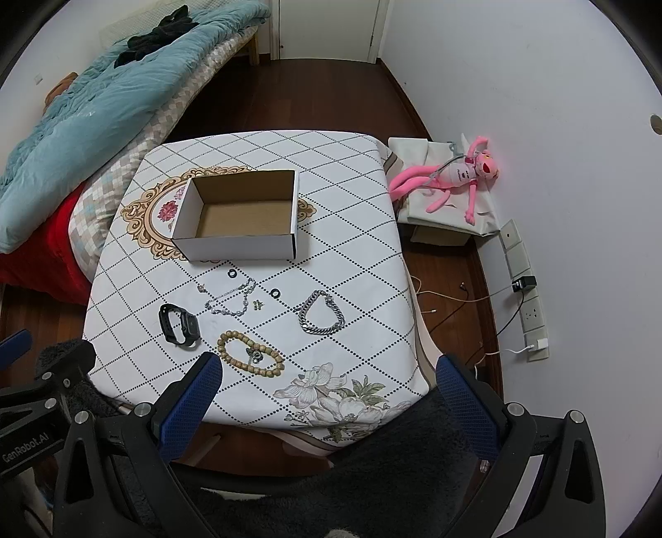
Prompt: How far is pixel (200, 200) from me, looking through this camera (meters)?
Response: 0.382

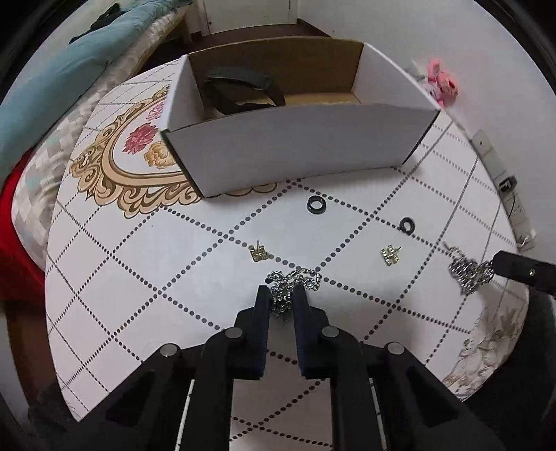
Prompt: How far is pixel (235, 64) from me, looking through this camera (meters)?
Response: 0.145

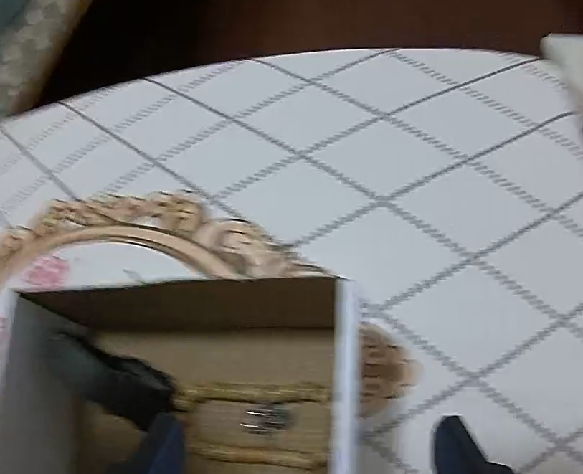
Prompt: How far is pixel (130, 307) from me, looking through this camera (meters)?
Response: 0.210

